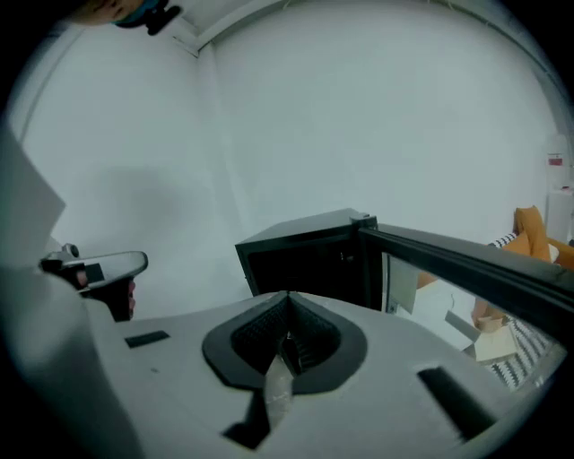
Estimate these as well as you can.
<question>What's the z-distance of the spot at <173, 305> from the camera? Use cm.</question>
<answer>41.8</answer>
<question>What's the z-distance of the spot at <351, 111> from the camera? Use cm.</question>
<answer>48.3</answer>
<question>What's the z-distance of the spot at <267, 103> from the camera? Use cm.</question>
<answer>57.4</answer>
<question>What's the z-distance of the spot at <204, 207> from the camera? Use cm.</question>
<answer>67.7</answer>
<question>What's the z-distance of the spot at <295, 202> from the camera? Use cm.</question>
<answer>67.1</answer>
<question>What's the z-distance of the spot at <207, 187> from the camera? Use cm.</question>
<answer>71.3</answer>
